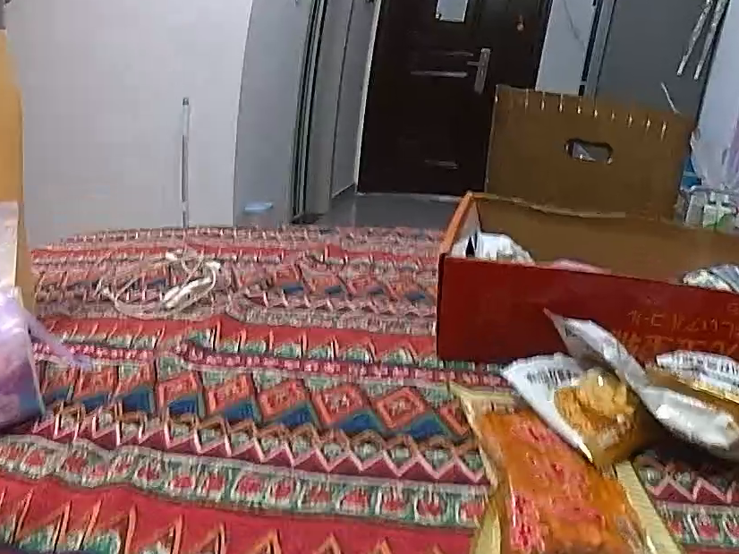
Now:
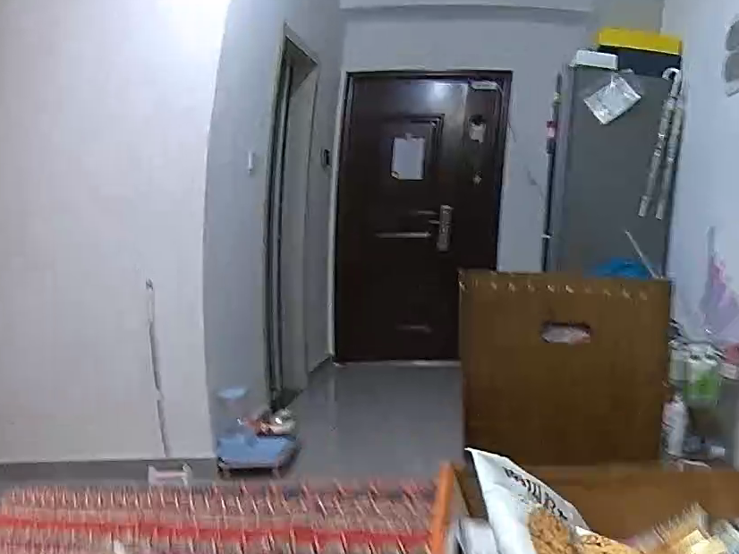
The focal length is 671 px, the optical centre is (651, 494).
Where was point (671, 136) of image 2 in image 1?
[718, 3]
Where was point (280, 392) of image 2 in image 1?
[302, 214]
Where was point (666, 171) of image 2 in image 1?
[708, 35]
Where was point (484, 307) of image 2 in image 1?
[514, 119]
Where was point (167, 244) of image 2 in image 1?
[207, 64]
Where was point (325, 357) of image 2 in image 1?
[349, 185]
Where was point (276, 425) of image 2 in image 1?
hidden
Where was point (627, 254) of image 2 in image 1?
[660, 108]
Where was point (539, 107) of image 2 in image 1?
out of view
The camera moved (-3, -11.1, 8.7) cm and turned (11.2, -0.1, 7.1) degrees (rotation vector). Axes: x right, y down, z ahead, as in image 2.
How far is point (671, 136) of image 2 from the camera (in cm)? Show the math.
In image 1: (718, 3)
Lens distortion: too large to triangulate
Depth by eye ≈ 267.3 cm
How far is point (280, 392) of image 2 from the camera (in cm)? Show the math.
In image 1: (302, 214)
Lens distortion: too large to triangulate
Depth by eye ≈ 329.4 cm
